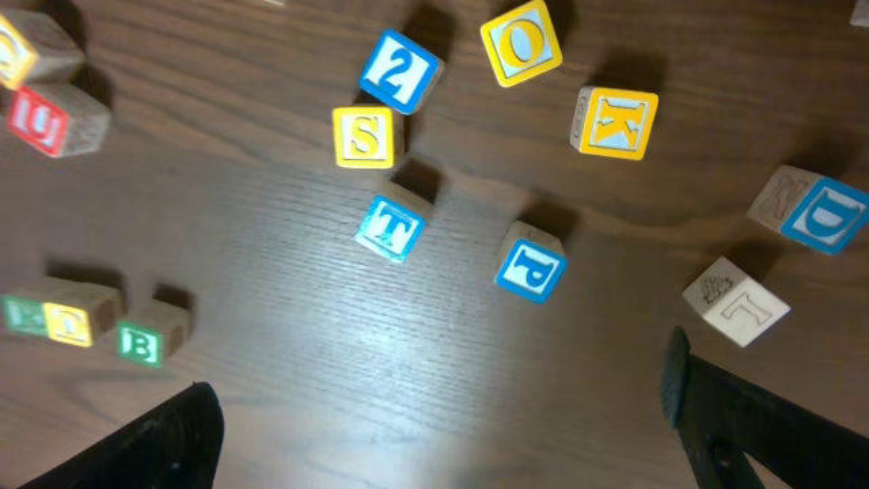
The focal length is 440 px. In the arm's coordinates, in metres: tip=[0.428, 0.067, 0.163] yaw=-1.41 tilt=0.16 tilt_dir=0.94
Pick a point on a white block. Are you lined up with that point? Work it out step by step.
White block: pixel (732, 300)
Going straight down, the gripper lands at: (466, 211)
Gap right in the image ~ 0.143 m
Gap up in the image ~ -0.037 m
Image right, in the arm's axes = (cos(yaw), sin(yaw)) = (cos(-1.41), sin(-1.41)) = (0.160, -0.987)
Image up, in the arm's axes = (-sin(yaw), cos(yaw)) = (0.987, 0.160)
Move = gap right * image right + gap up * image up = 0.143 * (0.160, -0.987) + (-0.037) * (0.987, 0.160) = (-0.014, -0.147) m
New position = tip + move = (0.428, 0.067) + (-0.014, -0.147) = (0.414, -0.080) m
Distance to move = sqrt((-0.014)**2 + (-0.147)**2) = 0.148 m
Lined up (within 0.02 m)? 0.148 >= 0.02, so no
